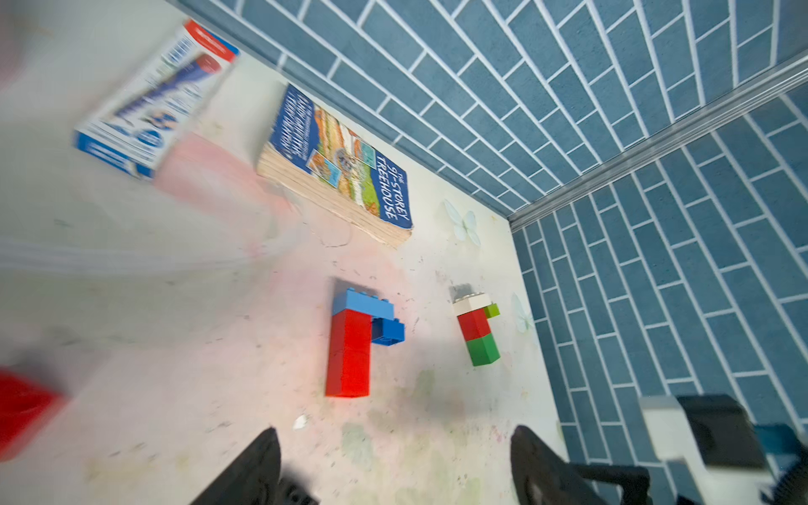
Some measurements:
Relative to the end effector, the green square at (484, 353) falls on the right.
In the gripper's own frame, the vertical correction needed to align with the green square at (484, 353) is 0.208 meters down.
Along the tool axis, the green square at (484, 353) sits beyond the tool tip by 0.264 meters.
